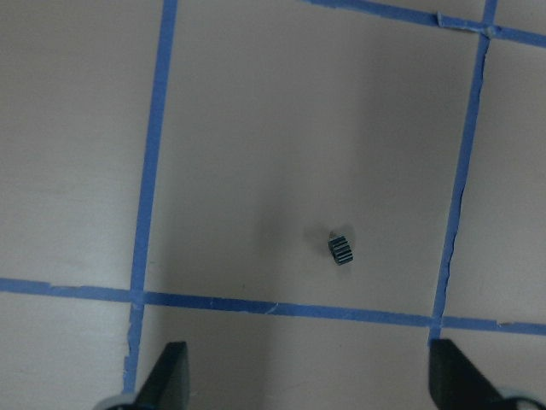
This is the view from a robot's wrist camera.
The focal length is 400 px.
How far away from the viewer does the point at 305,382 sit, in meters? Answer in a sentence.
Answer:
The point at 305,382 lies at roughly 0.321 m from the camera.
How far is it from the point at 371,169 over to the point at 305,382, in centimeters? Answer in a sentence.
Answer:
The direct distance between the point at 371,169 and the point at 305,382 works out to 17.9 cm.
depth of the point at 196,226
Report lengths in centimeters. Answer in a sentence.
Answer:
From the viewpoint of this photo, the point at 196,226 is 30.0 cm away.
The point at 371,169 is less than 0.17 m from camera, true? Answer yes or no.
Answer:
no
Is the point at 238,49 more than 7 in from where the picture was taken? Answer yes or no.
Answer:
yes
